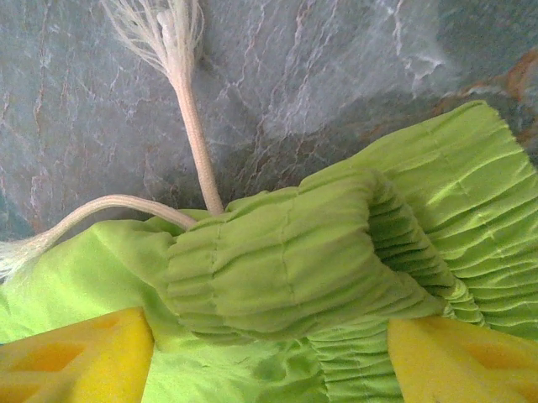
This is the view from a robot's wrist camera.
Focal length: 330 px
Operator: Along the approach direction, how far must the gripper still advance to reach the white drawstring @ [189, 108]?
A) 4.9 centimeters
B) 7.6 centimeters
Robot: A)
Operator: left or right for the white drawstring @ [189, 108]
A) right
B) left
Robot: B)
Operator: Distance and direction, both horizontal and vertical, from the gripper's aim to the gathered waistband @ [285, 259]?
A) 0.3 centimeters to the right, 2.7 centimeters up
B) 0.3 centimeters to the right, 2.7 centimeters down
Robot: A)
